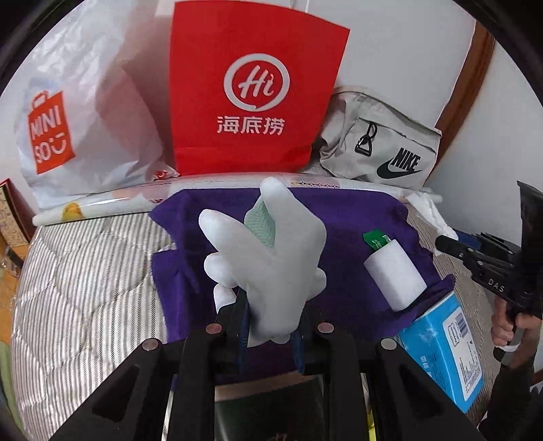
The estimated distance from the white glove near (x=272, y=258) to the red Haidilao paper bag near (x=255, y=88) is 23.9 cm.
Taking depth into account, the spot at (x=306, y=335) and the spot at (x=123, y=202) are 26.0 cm apart.
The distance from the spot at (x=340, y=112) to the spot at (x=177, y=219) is 30.7 cm.
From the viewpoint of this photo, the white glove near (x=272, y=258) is 8.5 cm away.
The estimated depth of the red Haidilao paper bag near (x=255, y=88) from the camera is 21.9 cm.
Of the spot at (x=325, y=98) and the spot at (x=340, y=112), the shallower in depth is the spot at (x=325, y=98).
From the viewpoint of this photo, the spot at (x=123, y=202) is 21.9 cm away.
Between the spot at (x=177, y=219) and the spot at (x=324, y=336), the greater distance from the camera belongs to the spot at (x=177, y=219).
